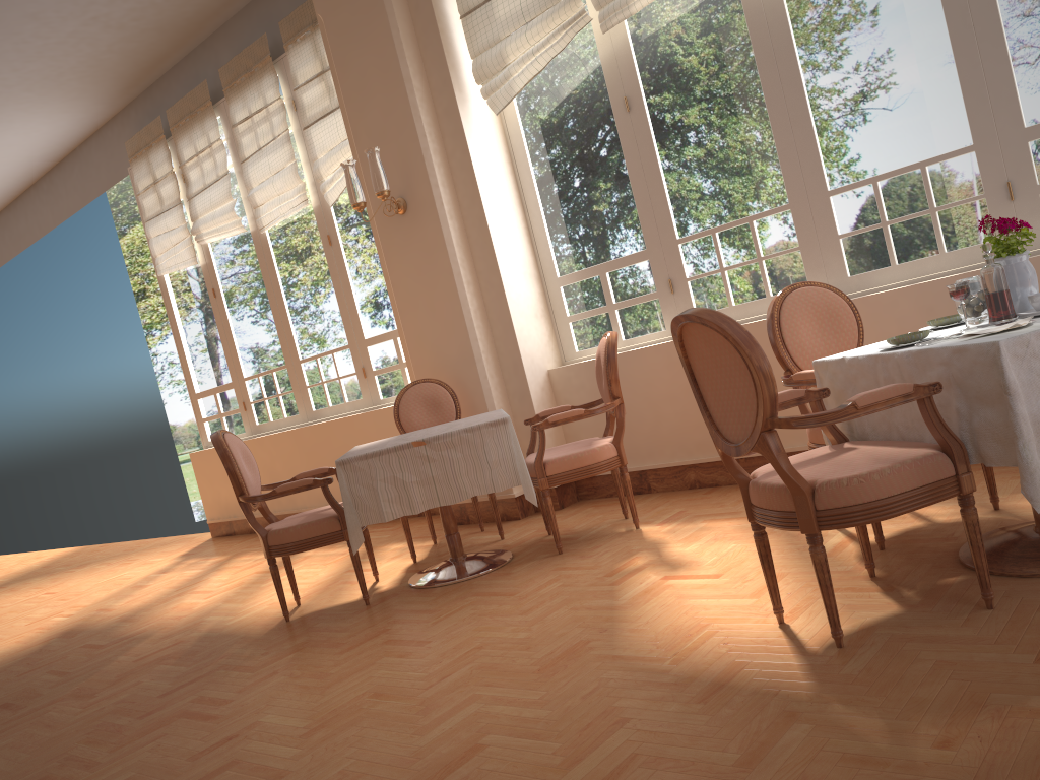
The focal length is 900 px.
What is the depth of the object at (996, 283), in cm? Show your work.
Endpoints: (987, 243), (1003, 323)
Actual size ≈ 22.4 cm
Size in the image = √((1003 − 987)² + (323 − 243)²) = 82 px
Depth = focal length × actual size / size in the image = 900 × 22.4 / 82 = 245.9 cm
